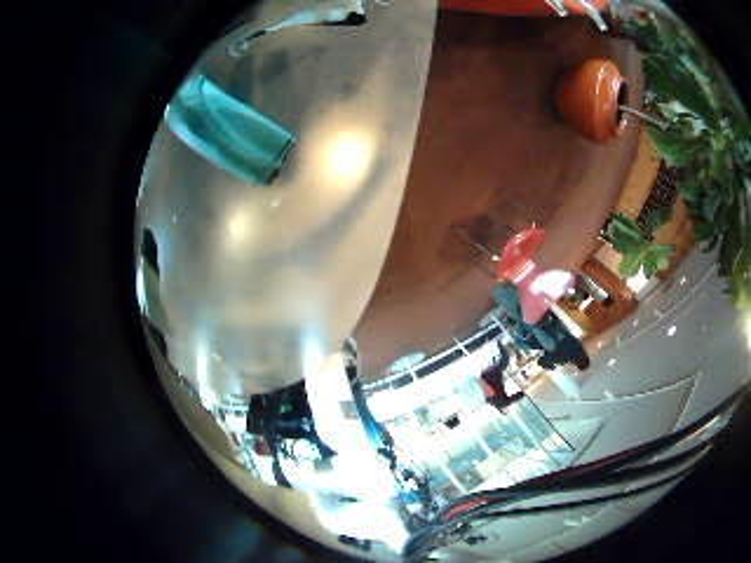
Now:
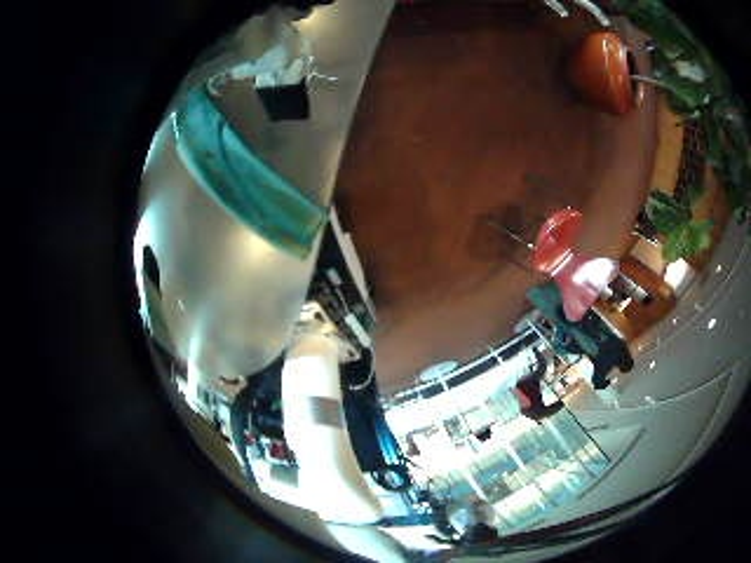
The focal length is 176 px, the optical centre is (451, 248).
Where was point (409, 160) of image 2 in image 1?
hidden
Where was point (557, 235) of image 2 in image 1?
[521, 248]
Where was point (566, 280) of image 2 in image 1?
[526, 289]
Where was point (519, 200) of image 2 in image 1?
[490, 211]
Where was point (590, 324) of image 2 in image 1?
[548, 325]
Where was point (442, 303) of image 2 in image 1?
[412, 301]
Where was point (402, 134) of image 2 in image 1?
hidden
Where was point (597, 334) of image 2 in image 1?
[555, 333]
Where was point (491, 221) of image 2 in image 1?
[459, 231]
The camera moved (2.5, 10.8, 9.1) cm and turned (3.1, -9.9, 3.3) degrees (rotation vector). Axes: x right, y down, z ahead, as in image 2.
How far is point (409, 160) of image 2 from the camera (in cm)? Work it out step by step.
Match in image 1: hidden, so can't triangulate
Estimated depth: about 80.4 cm
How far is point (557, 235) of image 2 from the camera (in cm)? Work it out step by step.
Match in image 1: (521, 248)
Lens distortion: too large to triangulate
Estimated depth: about 99.5 cm
